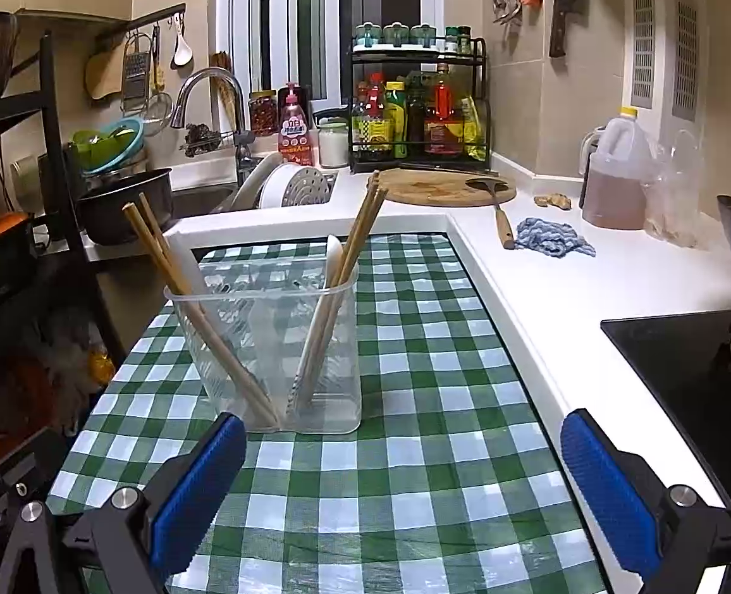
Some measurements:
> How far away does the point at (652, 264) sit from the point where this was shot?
About 50.4 cm
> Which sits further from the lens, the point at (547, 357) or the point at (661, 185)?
The point at (661, 185)
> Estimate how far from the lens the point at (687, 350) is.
About 30.7 cm
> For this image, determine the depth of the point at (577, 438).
About 9.4 cm
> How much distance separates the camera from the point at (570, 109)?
About 69.2 cm
